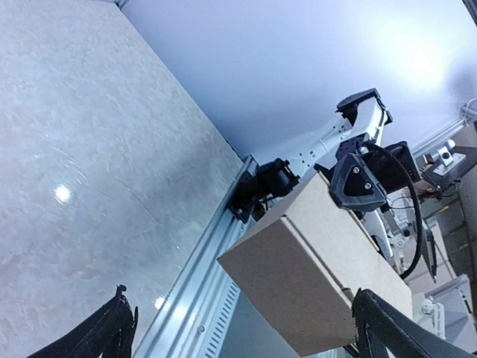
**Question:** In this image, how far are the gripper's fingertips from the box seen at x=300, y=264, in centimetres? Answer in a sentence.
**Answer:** From the end effector fingertips to the box seen at x=300, y=264 it is 5.9 cm.

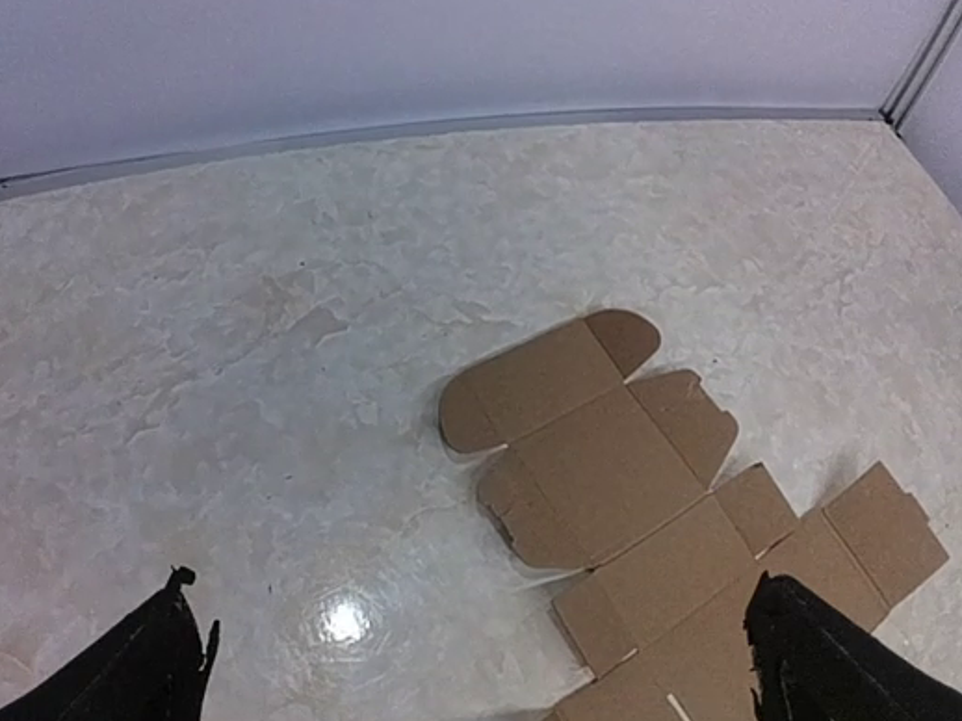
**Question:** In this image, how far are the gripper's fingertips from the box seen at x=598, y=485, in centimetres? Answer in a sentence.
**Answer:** From the end effector fingertips to the box seen at x=598, y=485 it is 34.1 cm.

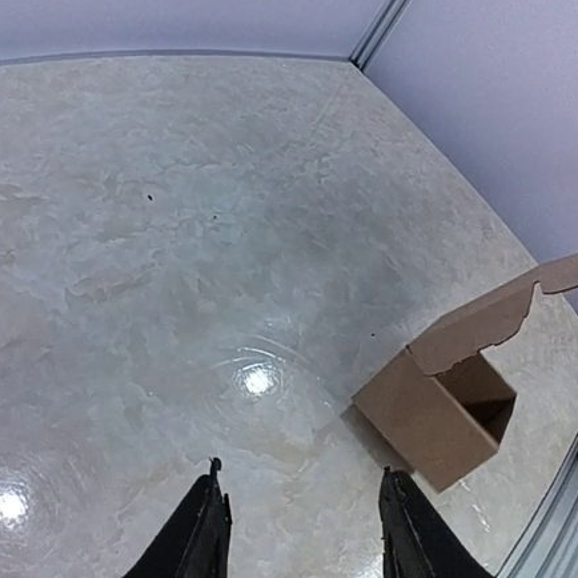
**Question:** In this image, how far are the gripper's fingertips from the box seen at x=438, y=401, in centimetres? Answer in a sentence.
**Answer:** From the end effector fingertips to the box seen at x=438, y=401 it is 23.8 cm.

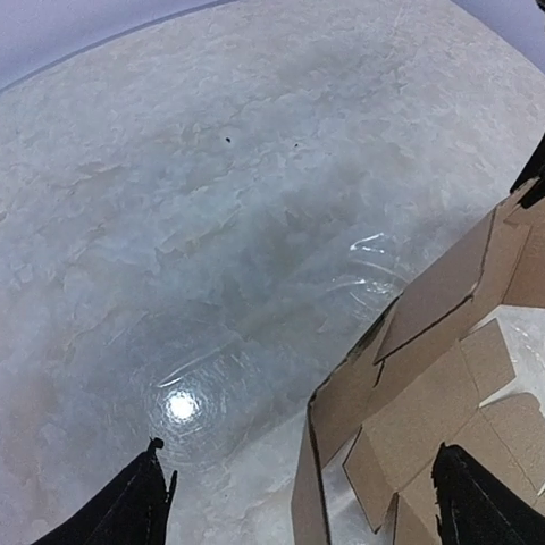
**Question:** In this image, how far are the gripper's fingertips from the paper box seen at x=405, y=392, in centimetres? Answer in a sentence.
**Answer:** From the end effector fingertips to the paper box seen at x=405, y=392 it is 19.7 cm.

